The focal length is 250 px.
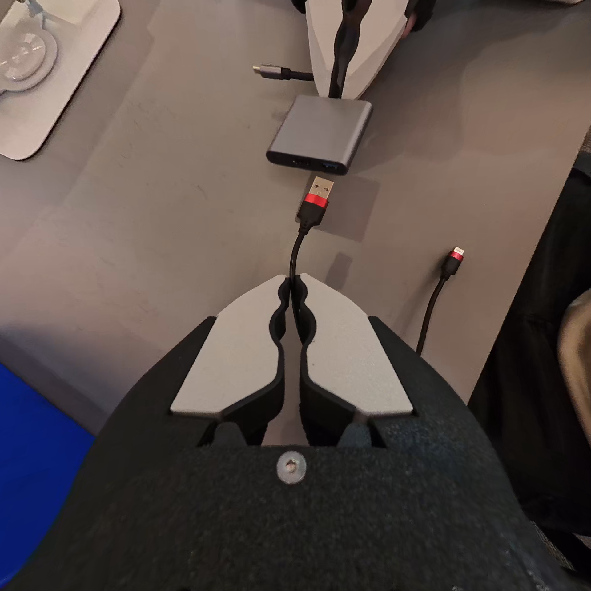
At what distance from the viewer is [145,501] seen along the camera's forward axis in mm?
44

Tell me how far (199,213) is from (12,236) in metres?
0.215

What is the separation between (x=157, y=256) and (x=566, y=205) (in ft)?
1.633

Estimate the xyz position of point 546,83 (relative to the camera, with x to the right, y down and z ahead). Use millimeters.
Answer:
(204, -173, 202)

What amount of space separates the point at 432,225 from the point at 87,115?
1.244ft

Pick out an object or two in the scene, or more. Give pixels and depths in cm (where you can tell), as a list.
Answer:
- grey square USB hub (319, 134): 16.1 cm
- pale tray (48, 73): 28.7 cm
- small red-ringed plug (454, 259): 18.2 cm
- black USB cable (295, 255)

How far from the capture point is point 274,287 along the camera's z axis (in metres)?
0.113

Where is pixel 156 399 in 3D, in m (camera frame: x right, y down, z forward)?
(-0.037, 0.027, 0.065)

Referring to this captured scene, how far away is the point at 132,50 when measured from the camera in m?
0.280

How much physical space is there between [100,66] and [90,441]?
395 millimetres

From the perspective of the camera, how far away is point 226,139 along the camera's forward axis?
24.3 centimetres

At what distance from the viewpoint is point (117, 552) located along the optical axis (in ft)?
0.128

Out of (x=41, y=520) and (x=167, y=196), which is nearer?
(x=41, y=520)

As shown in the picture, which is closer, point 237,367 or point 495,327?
point 237,367

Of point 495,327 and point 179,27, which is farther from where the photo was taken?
point 179,27

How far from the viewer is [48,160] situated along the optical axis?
27.4 centimetres

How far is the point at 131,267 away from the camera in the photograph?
0.237 m

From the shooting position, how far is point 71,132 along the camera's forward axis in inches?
10.86
